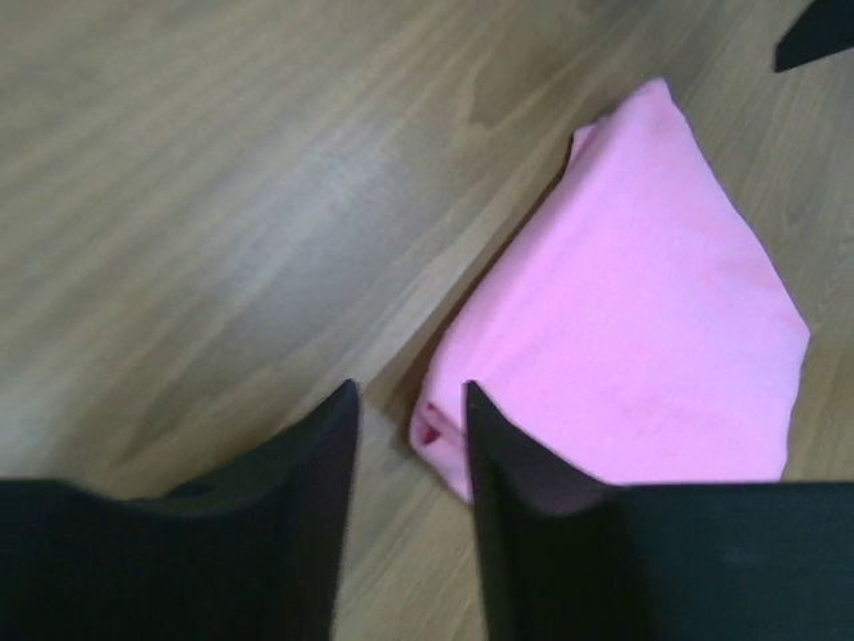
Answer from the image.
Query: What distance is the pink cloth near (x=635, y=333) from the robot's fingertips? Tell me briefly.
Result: I'd put it at 13.9 cm.
